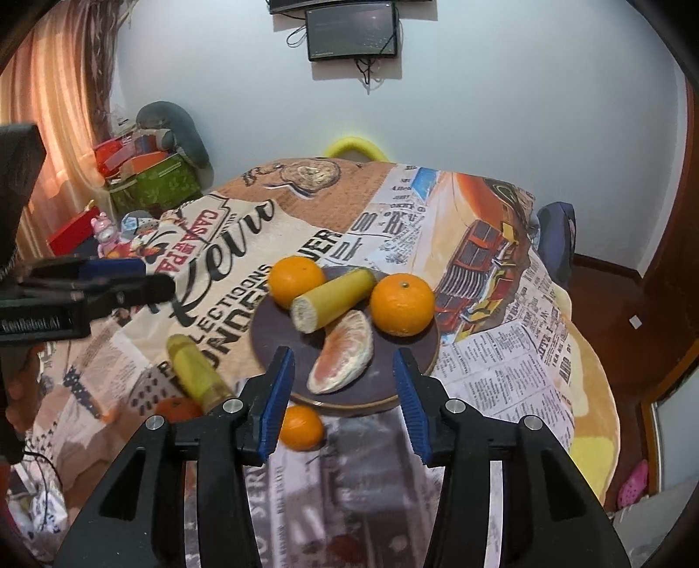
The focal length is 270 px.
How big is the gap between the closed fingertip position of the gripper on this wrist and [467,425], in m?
0.073

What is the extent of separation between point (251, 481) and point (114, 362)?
226 mm

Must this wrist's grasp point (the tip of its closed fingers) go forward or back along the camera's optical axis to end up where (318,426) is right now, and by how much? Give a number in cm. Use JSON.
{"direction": "forward", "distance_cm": 5.6}

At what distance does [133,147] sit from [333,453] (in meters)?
1.739

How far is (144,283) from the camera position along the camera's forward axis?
0.120m

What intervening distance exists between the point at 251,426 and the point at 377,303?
0.675 ft

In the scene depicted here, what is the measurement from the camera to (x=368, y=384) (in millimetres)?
226

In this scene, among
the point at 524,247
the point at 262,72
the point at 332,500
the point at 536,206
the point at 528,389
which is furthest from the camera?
the point at 536,206

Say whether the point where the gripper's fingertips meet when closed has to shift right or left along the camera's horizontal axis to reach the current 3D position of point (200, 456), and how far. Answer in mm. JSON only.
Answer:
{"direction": "left", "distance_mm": 37}

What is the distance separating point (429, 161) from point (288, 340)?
1205mm

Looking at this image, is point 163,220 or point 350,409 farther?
point 163,220

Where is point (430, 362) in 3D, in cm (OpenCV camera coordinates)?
(8.2, 6.7, 23.3)

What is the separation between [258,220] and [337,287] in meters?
0.236

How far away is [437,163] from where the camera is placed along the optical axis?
114.9cm

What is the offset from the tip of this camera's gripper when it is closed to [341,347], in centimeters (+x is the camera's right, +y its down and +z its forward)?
(-0.1, 1.5, 11.0)

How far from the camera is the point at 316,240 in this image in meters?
0.422

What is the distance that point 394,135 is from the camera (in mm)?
1109

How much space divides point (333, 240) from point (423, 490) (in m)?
0.362

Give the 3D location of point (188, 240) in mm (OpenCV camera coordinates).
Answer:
(-265, -85, 411)

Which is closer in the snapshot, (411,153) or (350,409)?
(350,409)

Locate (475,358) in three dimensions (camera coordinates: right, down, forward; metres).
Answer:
(0.136, 0.070, 0.244)

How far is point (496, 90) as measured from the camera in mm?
808

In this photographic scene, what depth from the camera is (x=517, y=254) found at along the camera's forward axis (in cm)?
36.5

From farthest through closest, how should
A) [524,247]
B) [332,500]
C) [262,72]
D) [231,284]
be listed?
1. [262,72]
2. [524,247]
3. [231,284]
4. [332,500]

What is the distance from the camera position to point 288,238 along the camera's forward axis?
16.91 inches

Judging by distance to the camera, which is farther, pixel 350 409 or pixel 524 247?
pixel 524 247

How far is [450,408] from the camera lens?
0.074 meters
